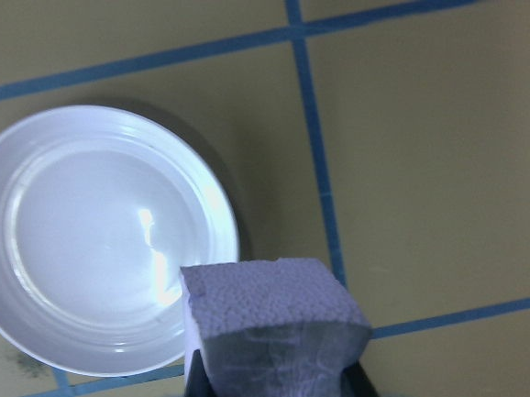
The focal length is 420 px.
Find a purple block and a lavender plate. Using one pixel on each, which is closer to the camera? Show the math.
Purple block: at (269, 330), depth ≈ 13.8 cm
Lavender plate: at (82, 237), depth ≈ 32.2 cm
Compare the depths: 13.8 < 32.2
Closer: purple block
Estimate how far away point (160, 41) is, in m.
0.30
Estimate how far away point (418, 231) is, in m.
0.33
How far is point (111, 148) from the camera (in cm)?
30.7
